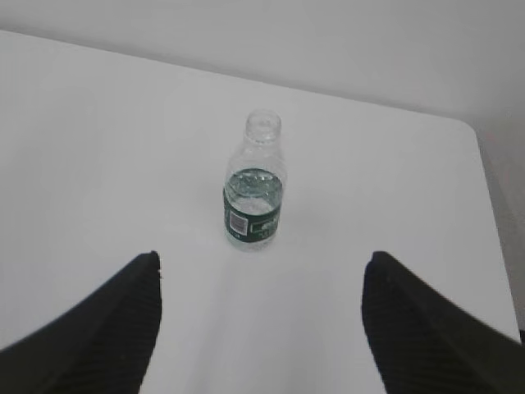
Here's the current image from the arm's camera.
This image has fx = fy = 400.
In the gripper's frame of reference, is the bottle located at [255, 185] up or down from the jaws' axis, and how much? Down: 8.5 cm
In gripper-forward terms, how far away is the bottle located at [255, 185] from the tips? Approximately 24.2 cm
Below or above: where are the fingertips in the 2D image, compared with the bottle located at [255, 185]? Below
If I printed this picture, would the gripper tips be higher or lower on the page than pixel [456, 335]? Higher
